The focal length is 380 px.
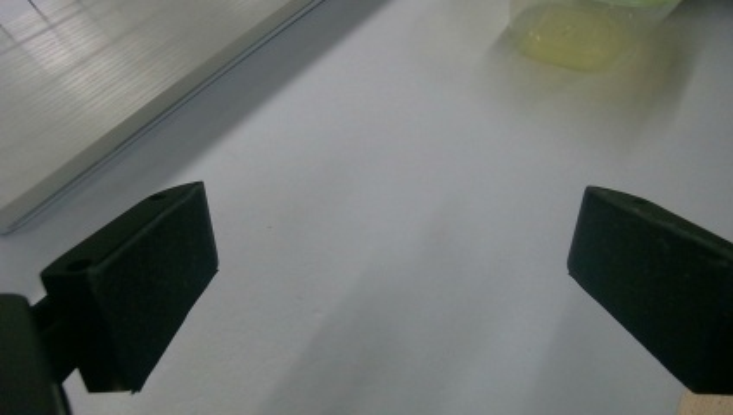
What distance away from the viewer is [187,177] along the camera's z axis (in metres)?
0.192

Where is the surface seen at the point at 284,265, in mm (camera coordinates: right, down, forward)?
(-36, 25, 164)

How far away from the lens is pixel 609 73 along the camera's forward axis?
0.725ft

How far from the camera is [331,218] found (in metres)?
0.176

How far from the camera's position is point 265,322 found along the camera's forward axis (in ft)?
0.495

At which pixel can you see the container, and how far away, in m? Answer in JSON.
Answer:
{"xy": [576, 35], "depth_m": 0.221}

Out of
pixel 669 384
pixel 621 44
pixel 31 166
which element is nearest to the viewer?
pixel 669 384

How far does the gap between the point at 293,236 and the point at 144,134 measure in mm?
112

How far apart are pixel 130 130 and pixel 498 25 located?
0.769ft

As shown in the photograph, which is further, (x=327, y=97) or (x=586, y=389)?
(x=327, y=97)

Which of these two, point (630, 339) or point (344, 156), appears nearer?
point (630, 339)

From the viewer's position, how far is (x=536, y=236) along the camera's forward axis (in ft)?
0.547

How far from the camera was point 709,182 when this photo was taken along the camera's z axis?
17.7cm

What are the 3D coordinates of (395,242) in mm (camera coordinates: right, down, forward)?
(13, 16, 168)

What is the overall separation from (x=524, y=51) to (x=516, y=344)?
0.591 feet

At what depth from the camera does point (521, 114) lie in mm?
206

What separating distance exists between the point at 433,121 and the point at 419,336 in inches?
4.55

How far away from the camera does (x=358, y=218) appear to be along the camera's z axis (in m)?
0.175
